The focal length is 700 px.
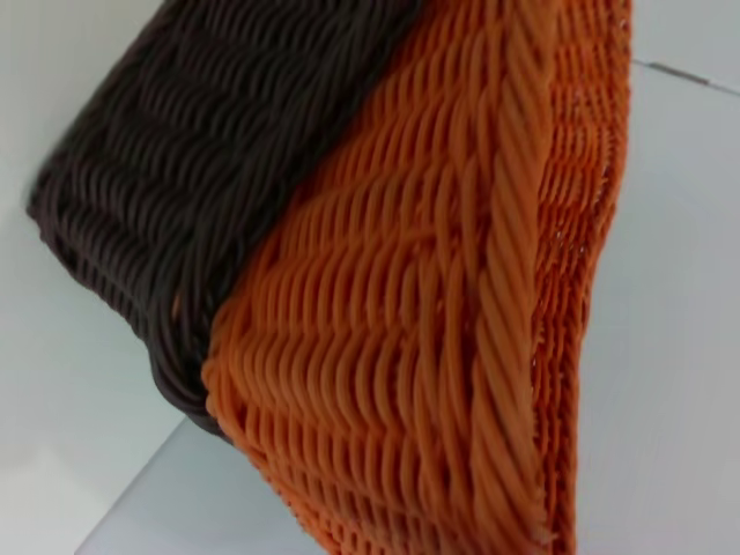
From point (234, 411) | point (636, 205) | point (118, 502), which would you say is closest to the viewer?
point (234, 411)

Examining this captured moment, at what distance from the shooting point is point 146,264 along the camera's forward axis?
0.212m

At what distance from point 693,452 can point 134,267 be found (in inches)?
13.78

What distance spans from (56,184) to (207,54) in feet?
0.223

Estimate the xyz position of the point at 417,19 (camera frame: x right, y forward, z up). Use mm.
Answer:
(12, 209, 77)

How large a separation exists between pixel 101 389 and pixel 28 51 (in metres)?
0.160

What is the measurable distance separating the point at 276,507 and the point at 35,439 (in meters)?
0.135

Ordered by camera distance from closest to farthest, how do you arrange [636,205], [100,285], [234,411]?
1. [234,411]
2. [100,285]
3. [636,205]

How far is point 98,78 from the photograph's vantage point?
25.0 cm

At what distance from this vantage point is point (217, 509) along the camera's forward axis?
38.7 cm

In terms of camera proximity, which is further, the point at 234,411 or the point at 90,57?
the point at 90,57

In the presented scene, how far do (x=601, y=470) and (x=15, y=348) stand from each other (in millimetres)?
322

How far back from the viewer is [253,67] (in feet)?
0.742

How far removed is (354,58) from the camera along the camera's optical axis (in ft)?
0.667

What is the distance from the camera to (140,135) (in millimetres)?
232

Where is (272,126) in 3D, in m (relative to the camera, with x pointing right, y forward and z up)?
(-0.031, 0.203, 0.044)

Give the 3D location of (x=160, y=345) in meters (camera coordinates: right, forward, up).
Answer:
(-0.059, 0.191, -0.018)

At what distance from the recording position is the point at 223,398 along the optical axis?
184 mm

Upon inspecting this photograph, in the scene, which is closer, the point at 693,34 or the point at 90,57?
the point at 90,57

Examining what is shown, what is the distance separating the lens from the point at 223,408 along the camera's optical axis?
0.184 meters

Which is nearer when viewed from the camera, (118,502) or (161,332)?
(161,332)

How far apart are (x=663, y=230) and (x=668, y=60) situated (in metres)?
0.162

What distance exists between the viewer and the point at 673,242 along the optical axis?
47.9cm
